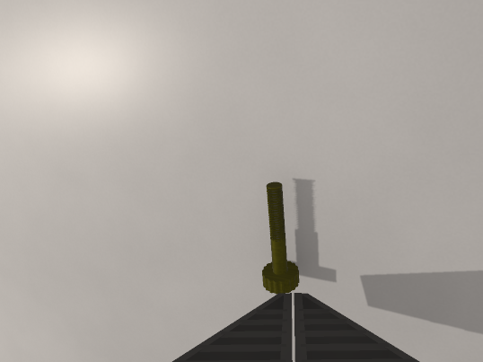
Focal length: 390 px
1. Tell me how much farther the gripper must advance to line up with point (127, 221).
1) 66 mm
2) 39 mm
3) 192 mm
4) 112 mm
2)
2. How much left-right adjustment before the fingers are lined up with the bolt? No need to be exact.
left 4 mm
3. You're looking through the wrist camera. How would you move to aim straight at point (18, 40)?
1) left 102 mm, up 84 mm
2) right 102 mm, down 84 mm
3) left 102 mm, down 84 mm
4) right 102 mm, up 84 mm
1)
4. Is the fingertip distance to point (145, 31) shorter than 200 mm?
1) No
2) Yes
2)
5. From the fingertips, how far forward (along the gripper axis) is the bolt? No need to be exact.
8 mm
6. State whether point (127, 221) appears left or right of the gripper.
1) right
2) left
2)
